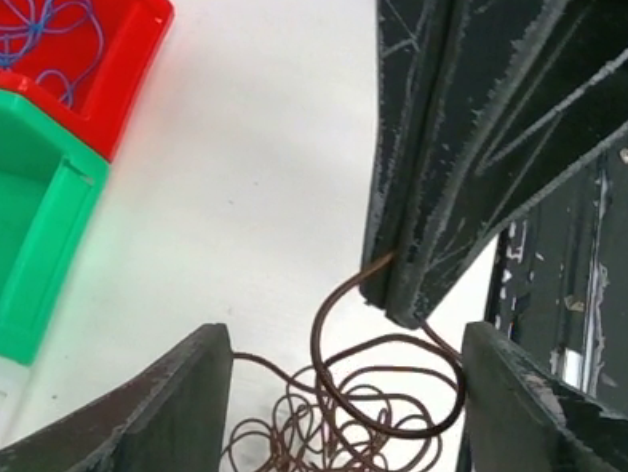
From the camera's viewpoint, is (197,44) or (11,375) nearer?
(11,375)

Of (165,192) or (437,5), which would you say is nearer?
(437,5)

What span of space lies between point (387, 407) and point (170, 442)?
309mm

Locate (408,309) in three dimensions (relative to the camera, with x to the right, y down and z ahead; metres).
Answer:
(0.020, 0.015, 0.144)

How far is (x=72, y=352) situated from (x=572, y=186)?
1.118 feet

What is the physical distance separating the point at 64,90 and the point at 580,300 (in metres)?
0.354

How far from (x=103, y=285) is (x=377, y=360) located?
0.165 meters

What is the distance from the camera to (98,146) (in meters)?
0.392

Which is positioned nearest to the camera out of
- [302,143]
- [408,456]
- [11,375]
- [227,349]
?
[227,349]

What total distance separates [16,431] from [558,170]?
12.64 inches

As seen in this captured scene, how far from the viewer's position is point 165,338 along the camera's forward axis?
1.298 ft

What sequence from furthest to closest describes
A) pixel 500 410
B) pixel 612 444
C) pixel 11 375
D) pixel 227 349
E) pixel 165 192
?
pixel 165 192, pixel 11 375, pixel 227 349, pixel 500 410, pixel 612 444

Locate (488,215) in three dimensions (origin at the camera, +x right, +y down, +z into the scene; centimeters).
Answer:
(3.8, -0.5, 14.9)

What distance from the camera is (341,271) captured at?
0.427m

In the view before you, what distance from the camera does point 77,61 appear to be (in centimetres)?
44.0

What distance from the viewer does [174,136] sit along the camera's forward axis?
447 millimetres

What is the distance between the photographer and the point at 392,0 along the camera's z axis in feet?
0.403

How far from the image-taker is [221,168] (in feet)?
1.452

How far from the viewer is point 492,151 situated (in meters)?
0.133

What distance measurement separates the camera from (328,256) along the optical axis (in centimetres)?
43.0

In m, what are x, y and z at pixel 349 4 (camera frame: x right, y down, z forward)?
(0.027, -0.171, 0.512)

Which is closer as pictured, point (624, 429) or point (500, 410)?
point (624, 429)

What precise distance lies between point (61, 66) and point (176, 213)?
0.118 meters
